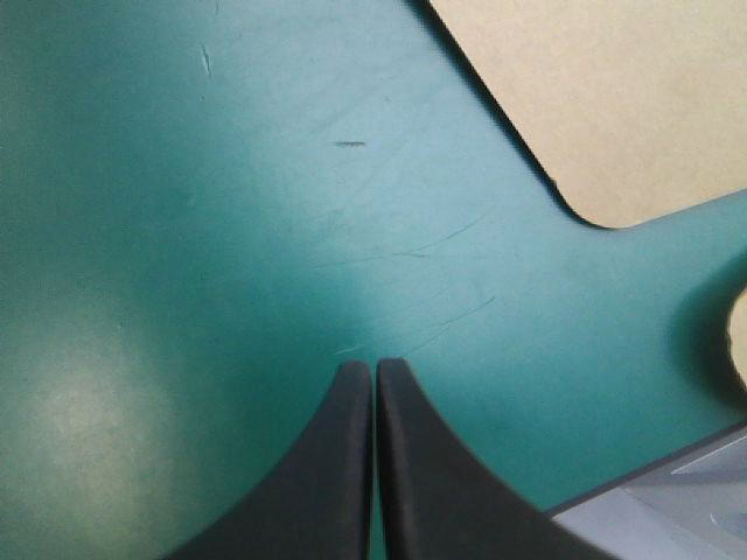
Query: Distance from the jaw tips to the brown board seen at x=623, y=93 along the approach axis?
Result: about 94 mm
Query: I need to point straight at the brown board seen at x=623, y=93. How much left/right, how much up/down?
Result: 82 mm to the right / 53 mm up
